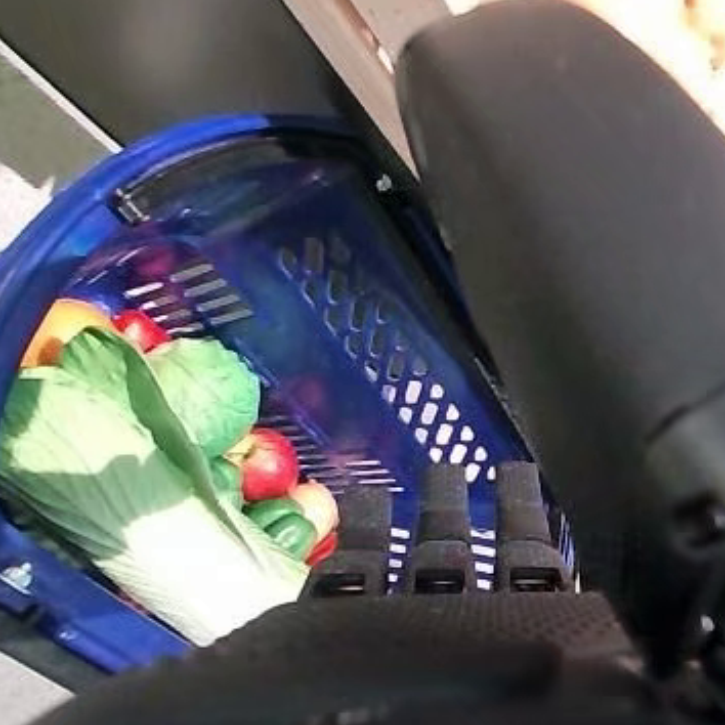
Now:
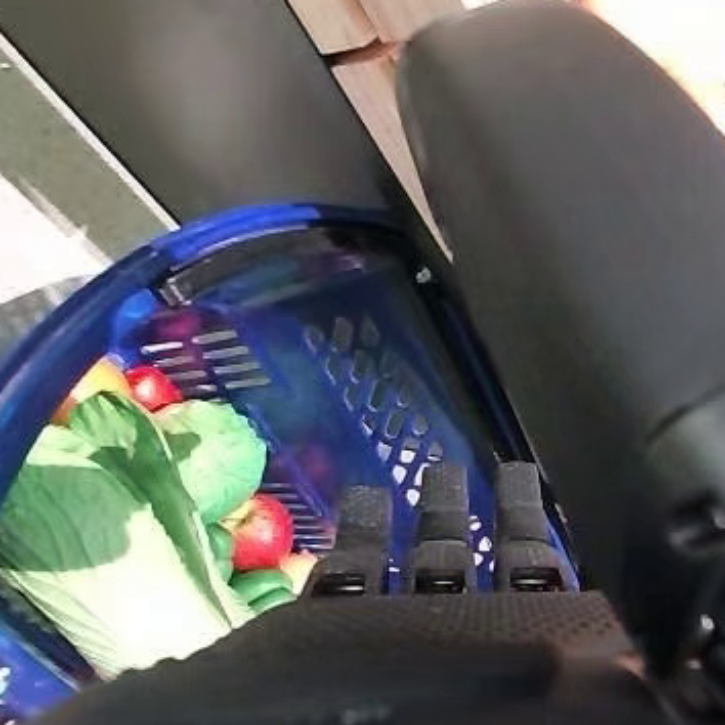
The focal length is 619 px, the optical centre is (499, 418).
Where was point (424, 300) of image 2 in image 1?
[388, 209]
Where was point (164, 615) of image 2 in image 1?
[179, 533]
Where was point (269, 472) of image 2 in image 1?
[265, 404]
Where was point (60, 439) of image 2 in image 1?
[54, 376]
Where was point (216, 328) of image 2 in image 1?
[191, 263]
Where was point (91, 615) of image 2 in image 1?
[107, 535]
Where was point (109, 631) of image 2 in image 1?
[129, 550]
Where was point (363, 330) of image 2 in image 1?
[333, 248]
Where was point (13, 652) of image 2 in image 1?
[33, 551]
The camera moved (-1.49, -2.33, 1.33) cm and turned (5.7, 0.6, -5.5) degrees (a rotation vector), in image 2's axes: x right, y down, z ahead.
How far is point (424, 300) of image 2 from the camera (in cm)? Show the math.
Match in image 1: (388, 209)
Lens distortion: small
Corrected for the turn = (388, 209) rotated by (-5.7, -0.6, 5.5) degrees = (402, 266)
Shift in y = 266 - 300 = -34 px
Pixels from centre = 266 - 418 = -152 px
Depth = (focal length * move down - pixels from centre * move ahead) / shift = (619 * (-2.33) - (-152) * 1.33) / (-34) = (-1442.27 - (-202.16)) / (-34) = -1240.11 / (-34) = 36.5 cm
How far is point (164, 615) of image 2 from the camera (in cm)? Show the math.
Match in image 1: (179, 533)
Lens distortion: small
Corrected for the turn = (179, 533) rotated by (-5.7, -0.6, 5.5) degrees = (151, 566)
Shift in y = 566 - 615 = -49 px
Pixels from centre = 566 - 418 = 148 px
Depth = (focal length * move down - pixels from centre * move ahead) / shift = (619 * (-2.33) - 148 * 1.33) / (-49) = (-1442.27 - 196.84) / (-49) = -1639.11 / (-49) = 33.5 cm
